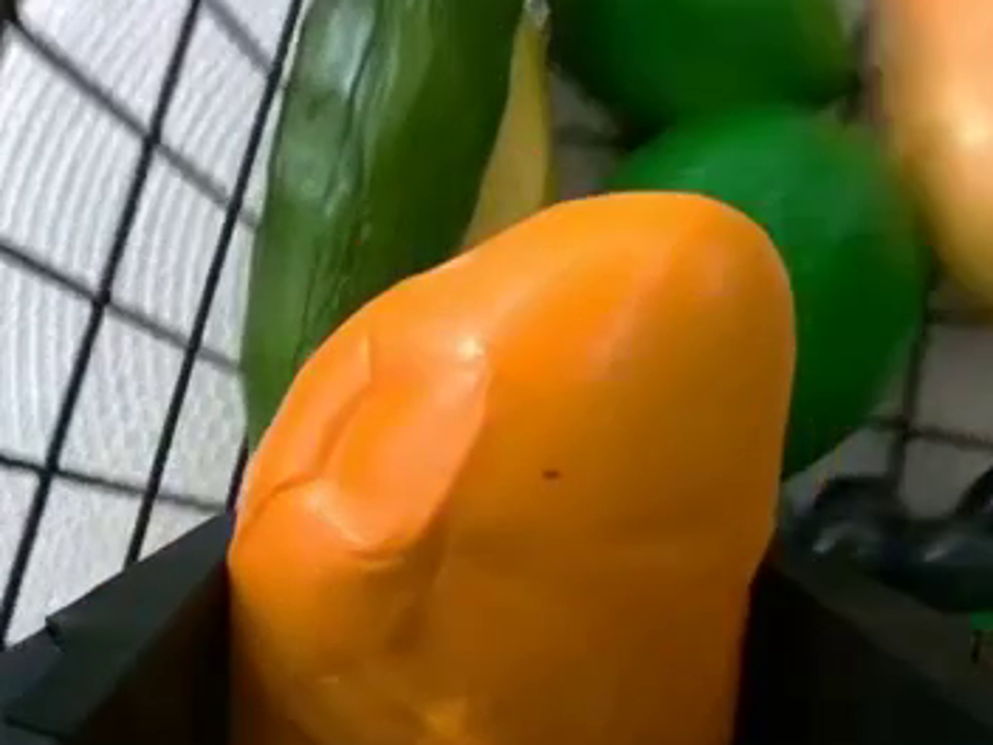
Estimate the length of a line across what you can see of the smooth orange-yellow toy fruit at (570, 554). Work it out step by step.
True size ~ 4.9 cm
Endpoints: (236, 530), (757, 568)
Apparent size = sqrt((757 - 236)**2 + (568 - 530)**2) = 522 px
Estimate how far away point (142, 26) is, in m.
0.27
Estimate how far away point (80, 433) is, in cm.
24.4
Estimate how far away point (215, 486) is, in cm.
23.3
